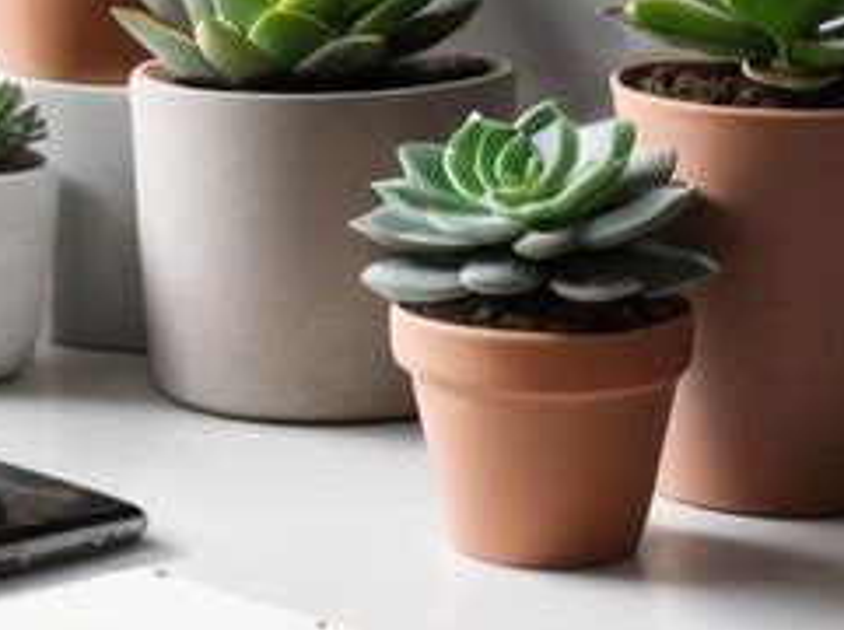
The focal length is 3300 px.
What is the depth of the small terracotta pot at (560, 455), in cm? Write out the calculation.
Endpoints: (390, 341), (693, 341)
Real size ≈ 11.0 cm
Size in the image = 693 - 390 = 303 px
Depth = focal length · real size / size in the image = 3300 · 11.0 / 303 = 119.8 cm
